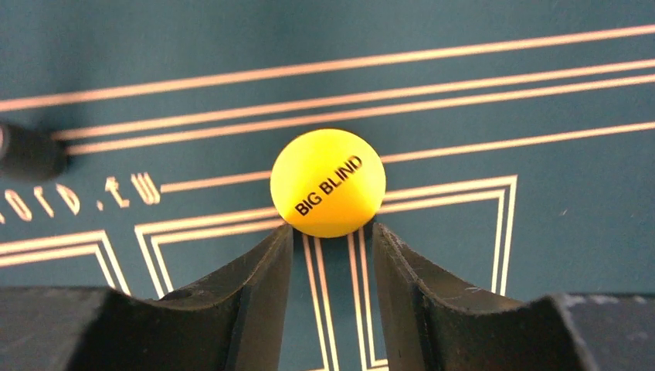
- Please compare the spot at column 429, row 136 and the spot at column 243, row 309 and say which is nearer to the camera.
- The spot at column 243, row 309.
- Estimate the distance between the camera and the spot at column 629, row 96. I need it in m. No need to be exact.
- Roughly 0.14 m.
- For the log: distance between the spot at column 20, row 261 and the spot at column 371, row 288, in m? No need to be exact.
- Roughly 0.16 m.
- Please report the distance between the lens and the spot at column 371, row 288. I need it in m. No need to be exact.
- Roughly 0.17 m.
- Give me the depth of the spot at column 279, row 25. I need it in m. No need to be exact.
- Roughly 0.12 m.
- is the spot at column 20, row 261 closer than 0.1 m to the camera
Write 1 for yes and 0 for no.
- 0
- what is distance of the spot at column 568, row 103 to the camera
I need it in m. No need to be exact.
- Roughly 0.14 m.
